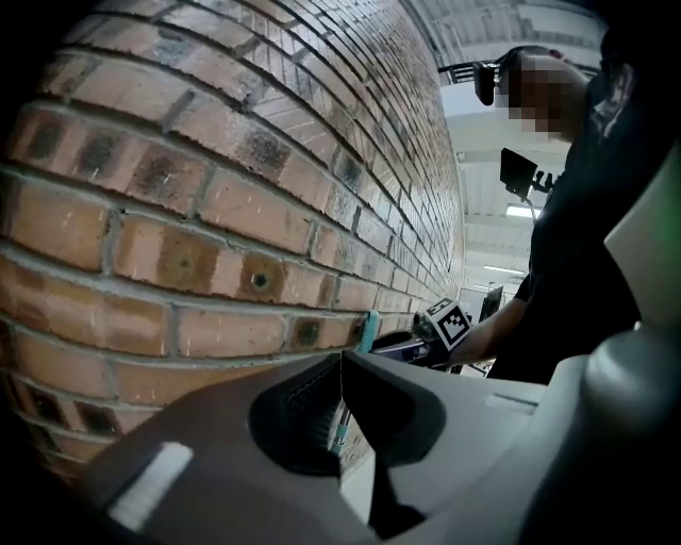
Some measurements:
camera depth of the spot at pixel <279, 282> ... 16 cm
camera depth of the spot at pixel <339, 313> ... 25 cm
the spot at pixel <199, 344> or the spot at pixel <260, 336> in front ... the spot at pixel <199, 344>
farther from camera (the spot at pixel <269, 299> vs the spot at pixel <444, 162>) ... the spot at pixel <444, 162>
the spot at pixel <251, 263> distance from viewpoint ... 14 cm
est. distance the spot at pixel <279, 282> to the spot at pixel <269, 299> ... 2 cm
